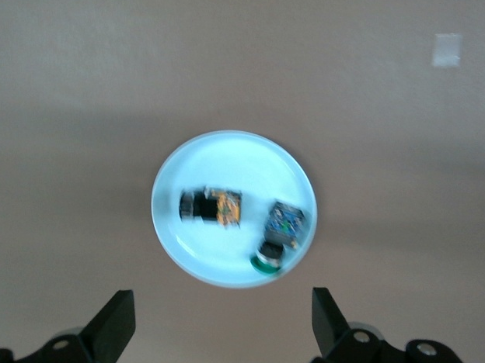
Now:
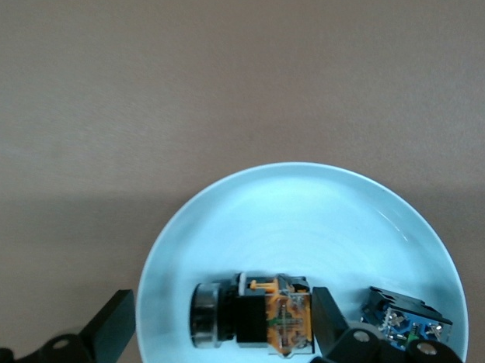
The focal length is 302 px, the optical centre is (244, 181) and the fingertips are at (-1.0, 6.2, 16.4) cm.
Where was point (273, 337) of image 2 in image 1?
[220, 218]
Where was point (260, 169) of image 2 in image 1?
[220, 133]
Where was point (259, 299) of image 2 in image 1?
[215, 201]
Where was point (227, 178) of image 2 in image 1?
[202, 136]
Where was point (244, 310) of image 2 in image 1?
[207, 205]
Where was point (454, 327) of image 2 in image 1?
[309, 222]
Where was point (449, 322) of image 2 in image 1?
[304, 218]
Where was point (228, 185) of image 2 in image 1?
[202, 140]
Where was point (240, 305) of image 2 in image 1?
[205, 202]
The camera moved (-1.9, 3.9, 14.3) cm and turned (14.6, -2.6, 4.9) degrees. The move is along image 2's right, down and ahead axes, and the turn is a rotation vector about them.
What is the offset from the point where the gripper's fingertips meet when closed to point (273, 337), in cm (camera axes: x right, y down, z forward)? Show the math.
Same point in image 1: (220, 218)
Lens distortion: small
With the camera's turn undone = (220, 218) rotated by (-14.6, 2.6, -4.9) degrees = (240, 302)
Parallax in y = 302 - 337 = -35 px
Pixels from centre = 302 - 181 = 121 px
Depth = (focal length * move down - pixels from centre * move ahead) / parallax = (302 * 3.9 - 121 * 14.3) / (-35) = (1177.8 - 1730.3) / (-35) = -552.5 / (-35) = 15.8 cm
Right of the camera = (x - centre x) * depth / focal length = (273 - 244) * 15.8 / 302 = 1.5 cm
Down from the camera = (y - centre y) * depth / focal length = (337 - 181) * 15.8 / 302 = 8.2 cm
Offset = (right, down, depth) - fingertips = (1.5, 8.2, 15.8) - (-1.0, 6.2, 16.4) = (2.5, 2.0, -0.6) cm
Is that point where the fingertips would close? no
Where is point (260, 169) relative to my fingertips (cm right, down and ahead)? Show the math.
Same point in image 1: (220, 133)
Lens distortion: small
With the camera's turn undone = (220, 133) rotated by (-14.6, 2.6, -4.9) degrees = (233, 212)
Parallax in y = 212 - 169 = 43 px
Pixels from centre = 212 - 181 = 31 px
Depth = (focal length * move down - pixels from centre * move ahead) / parallax = (302 * 3.9 - 31 * 14.3) / 43 = (1177.8 - 443.3) / 43 = 734.5 / 43 = 17.1 cm
Right of the camera = (x - centre x) * depth / focal length = (260 - 244) * 17.1 / 302 = 0.9 cm
Down from the camera = (y - centre y) * depth / focal length = (169 - 181) * 17.1 / 302 = -0.7 cm
Offset = (right, down, depth) - fingertips = (0.9, -0.7, 17.1) - (-1.0, 6.2, 16.4) = (1.9, -6.9, 0.7) cm
Is that point where the fingertips would close? no
